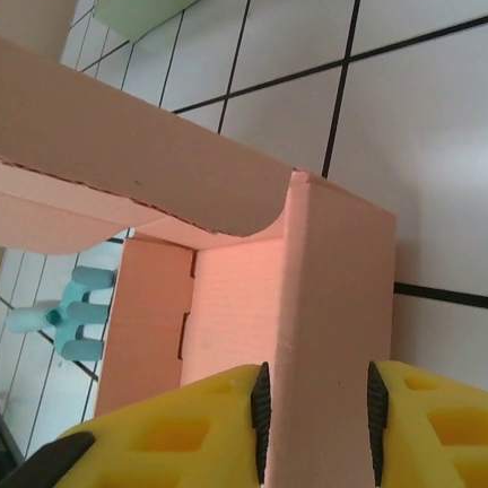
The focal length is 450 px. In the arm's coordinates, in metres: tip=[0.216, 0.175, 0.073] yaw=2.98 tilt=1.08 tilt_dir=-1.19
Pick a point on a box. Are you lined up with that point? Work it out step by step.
Box: pixel (255, 261)
Spot straight below the gripper: (464, 390)
Offset right in the picture ≈ -0.092 m
Offset up in the picture ≈ 0.061 m
Picture right, in the arm's axes = (cos(yaw), sin(yaw)) = (cos(2.98), sin(2.98)) = (-0.987, 0.161)
Picture up, in the arm's axes = (-sin(yaw), cos(yaw)) = (-0.161, -0.987)
Move = offset right × picture right + offset up × picture up = -0.092 × (-0.987, 0.161) + 0.061 × (-0.161, -0.987) = (0.081, -0.075) m
Goal = tip + move = (0.216, 0.175) + (0.081, -0.075) = (0.297, 0.100) m
Distance to move = √(0.081² + (-0.075)²) = 0.110 m
Lined up (within 0.02 m)? 0.110 ≥ 0.02, so no
